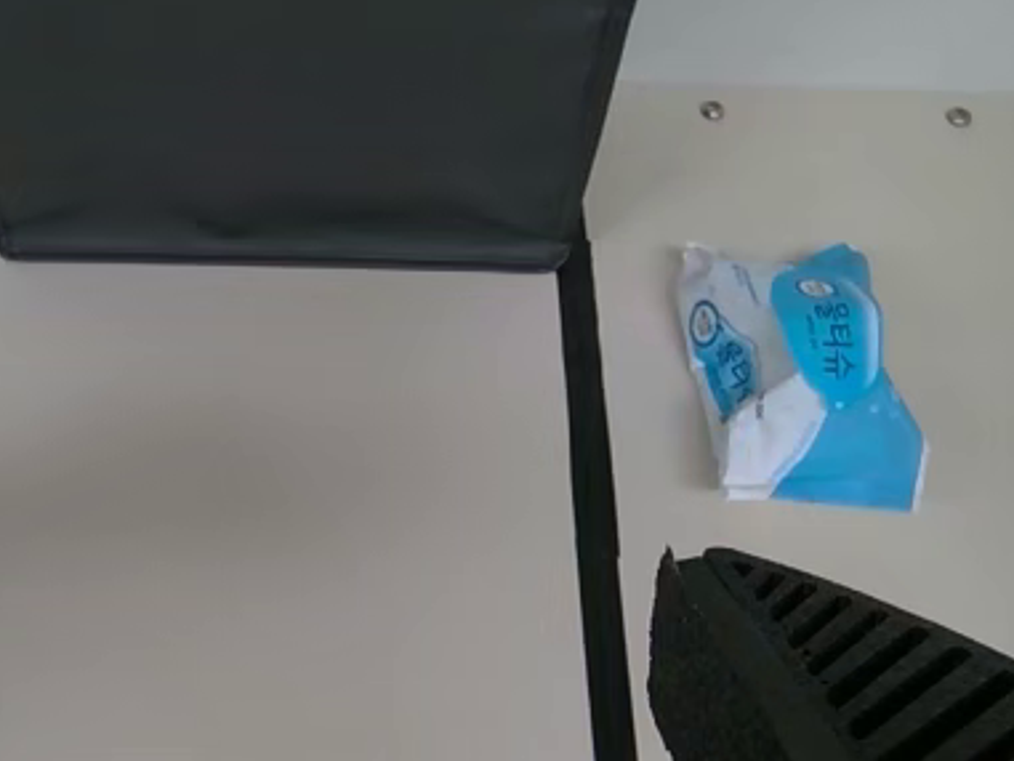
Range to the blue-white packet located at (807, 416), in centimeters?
Around 44.9 cm.
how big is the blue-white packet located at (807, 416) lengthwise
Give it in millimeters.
Around 111 mm.
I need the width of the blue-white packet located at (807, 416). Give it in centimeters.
Around 7.8 cm.
